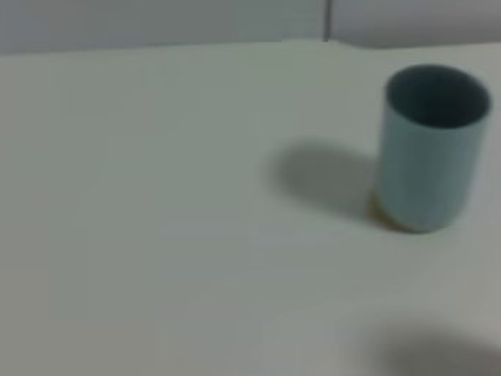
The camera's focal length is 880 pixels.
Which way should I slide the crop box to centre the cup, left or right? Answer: Right.
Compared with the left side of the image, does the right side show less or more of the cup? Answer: More.
